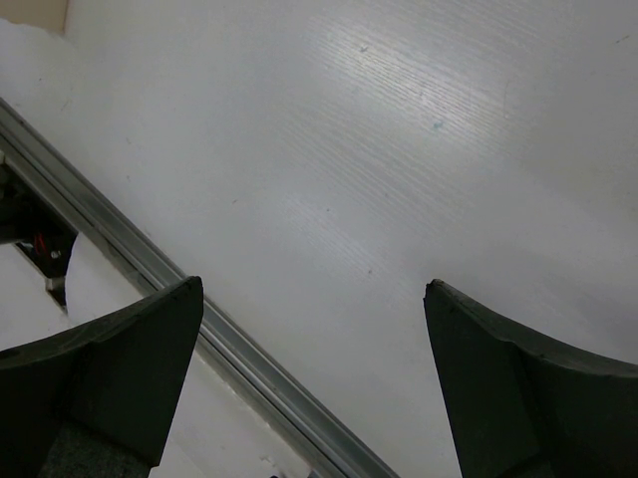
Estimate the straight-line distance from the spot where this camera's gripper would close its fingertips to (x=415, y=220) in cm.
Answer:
15.6

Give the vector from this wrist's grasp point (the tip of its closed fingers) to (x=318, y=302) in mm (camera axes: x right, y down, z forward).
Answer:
(-2, 38, 191)

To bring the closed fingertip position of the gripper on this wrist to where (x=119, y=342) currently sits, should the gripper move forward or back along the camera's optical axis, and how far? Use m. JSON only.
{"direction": "back", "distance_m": 0.059}

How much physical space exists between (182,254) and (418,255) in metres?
0.257

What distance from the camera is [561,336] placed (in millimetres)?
250

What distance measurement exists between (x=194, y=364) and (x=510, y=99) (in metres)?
0.390

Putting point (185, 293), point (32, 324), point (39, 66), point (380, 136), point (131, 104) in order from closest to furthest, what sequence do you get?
point (185, 293) → point (380, 136) → point (131, 104) → point (39, 66) → point (32, 324)

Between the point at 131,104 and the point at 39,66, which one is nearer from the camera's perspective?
the point at 131,104

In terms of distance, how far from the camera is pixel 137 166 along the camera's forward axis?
43.2 centimetres

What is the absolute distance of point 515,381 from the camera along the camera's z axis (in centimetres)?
7.6

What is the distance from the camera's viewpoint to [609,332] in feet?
0.778

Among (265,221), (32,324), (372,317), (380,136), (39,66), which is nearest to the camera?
(380,136)

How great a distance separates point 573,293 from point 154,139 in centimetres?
40.1

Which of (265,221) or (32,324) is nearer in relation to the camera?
(265,221)

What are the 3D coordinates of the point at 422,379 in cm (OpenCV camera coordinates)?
(7.4, 11.2, 30.4)

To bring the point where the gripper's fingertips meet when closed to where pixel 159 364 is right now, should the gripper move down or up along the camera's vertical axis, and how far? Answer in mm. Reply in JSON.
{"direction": "down", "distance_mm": 18}

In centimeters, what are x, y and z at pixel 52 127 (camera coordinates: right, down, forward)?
(-35.9, -14.1, 50.4)

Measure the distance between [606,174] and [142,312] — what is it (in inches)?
9.84

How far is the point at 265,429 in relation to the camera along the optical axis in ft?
1.286

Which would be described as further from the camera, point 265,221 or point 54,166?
point 54,166

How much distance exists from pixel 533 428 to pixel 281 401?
0.351m

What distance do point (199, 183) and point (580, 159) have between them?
31.9cm

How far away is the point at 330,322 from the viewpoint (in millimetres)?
338

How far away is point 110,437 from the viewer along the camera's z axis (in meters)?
0.087

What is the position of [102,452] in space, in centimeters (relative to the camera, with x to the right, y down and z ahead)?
(-4.9, 4.7, 8.4)

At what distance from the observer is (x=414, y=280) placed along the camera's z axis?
29.4 centimetres

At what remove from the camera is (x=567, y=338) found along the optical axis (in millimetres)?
249
